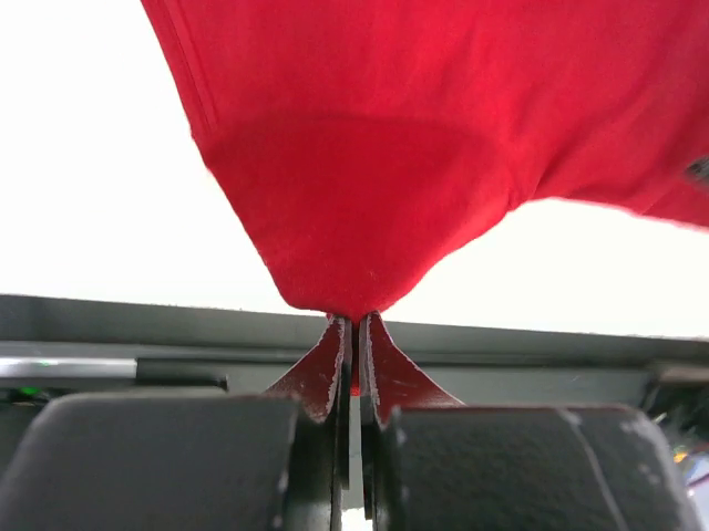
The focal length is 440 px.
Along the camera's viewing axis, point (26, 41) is 0.192m out.
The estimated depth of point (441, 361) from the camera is 0.330m.
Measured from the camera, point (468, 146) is 0.271m away.
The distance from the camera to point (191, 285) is 0.244m.
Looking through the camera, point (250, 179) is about 0.234m away.
